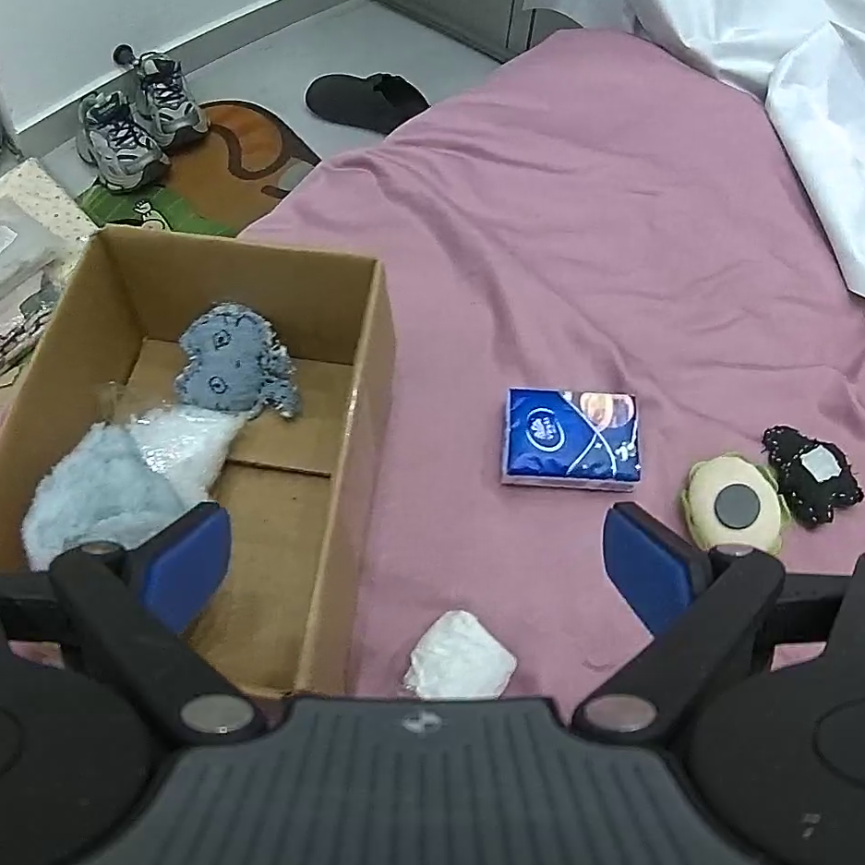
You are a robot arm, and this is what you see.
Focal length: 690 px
Measured from the camera's view, what's the offset of the small white wad at [458, 663] from the light blue fluffy toy at [95, 503] in left/right, up/down and forward/back? Use centimeters. Round it.
Answer:
Right: 15 centimetres, down: 7 centimetres, forward: 3 centimetres
relative to the slipper at [366, 97], is the grey-blue plush at [234, 364] down or up in the photo
Answer:
Down
Looking at this image, is the blue tissue pack at [569, 438] narrow enough for a gripper whose fingers open to 5 centimetres? True or false?
Answer:
False
